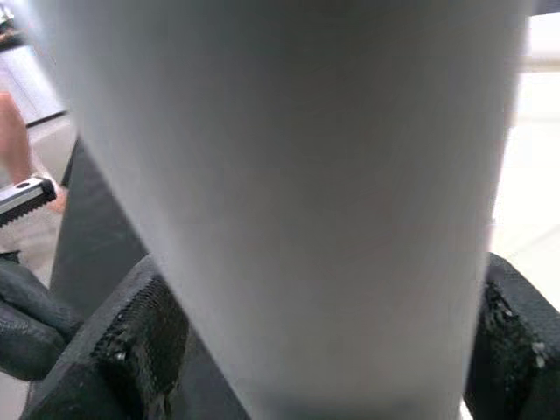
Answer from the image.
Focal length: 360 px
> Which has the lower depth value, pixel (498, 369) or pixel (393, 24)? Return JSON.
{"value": "pixel (393, 24)"}
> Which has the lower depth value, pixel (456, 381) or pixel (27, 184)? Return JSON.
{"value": "pixel (456, 381)"}
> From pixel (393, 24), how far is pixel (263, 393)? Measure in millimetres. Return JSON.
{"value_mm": 61}
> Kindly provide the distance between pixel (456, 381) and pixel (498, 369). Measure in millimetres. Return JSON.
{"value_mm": 8}
